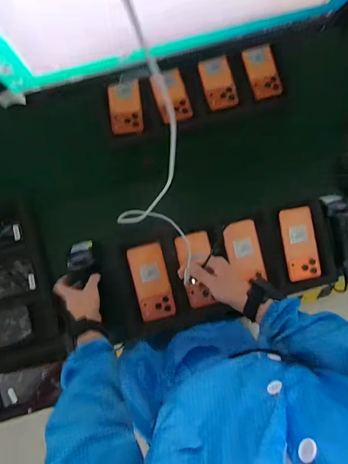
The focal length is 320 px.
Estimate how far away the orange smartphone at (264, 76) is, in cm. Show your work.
Edge pixels: (254, 47), (270, 98)
Real span across the view ≈ 13.4 cm
Apparent span = √((270 − 254)² + (98 − 47)²) = 53 px
Depth = focal length × real span ÷ apparent span = 320 × 13.4 ÷ 53 = 80.9 cm
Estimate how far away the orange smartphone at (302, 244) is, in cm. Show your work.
Edge pixels: (293, 208), (306, 280)
Real span across the view ≈ 16.8 cm
Apparent span = √((306 − 293)² + (280 − 208)²) = 73 px
Depth = focal length × real span ÷ apparent span = 320 × 16.8 ÷ 73 = 73.6 cm
